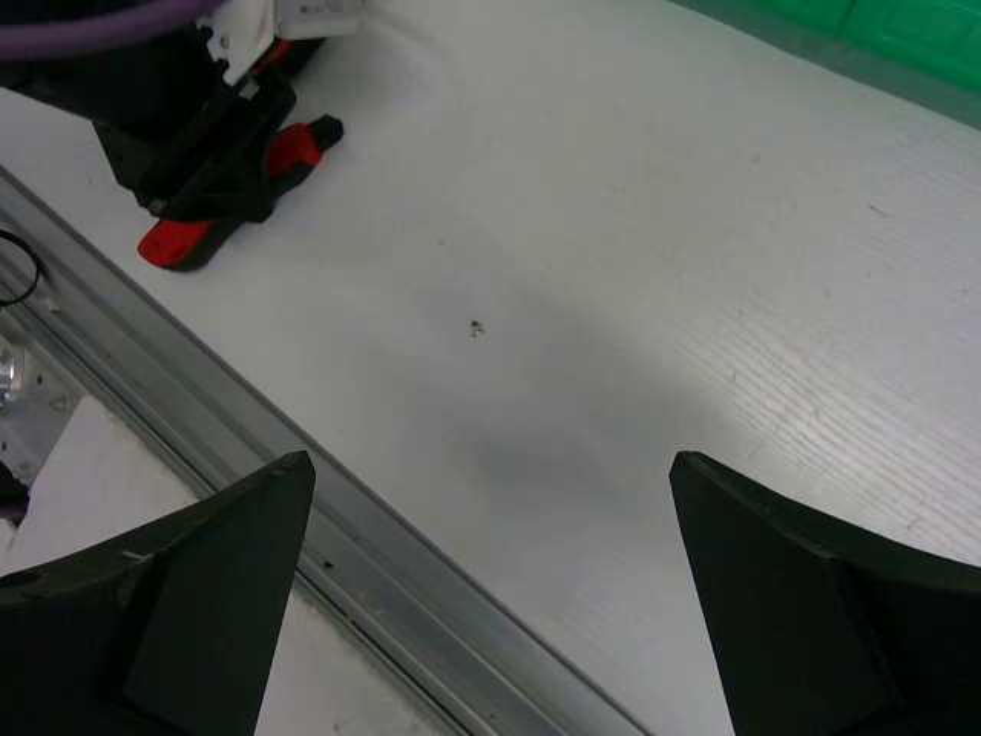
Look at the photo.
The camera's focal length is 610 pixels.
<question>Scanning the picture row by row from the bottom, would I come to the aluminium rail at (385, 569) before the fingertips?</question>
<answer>yes</answer>
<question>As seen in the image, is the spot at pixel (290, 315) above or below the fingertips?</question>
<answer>above</answer>
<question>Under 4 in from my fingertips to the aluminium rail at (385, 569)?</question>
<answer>no</answer>
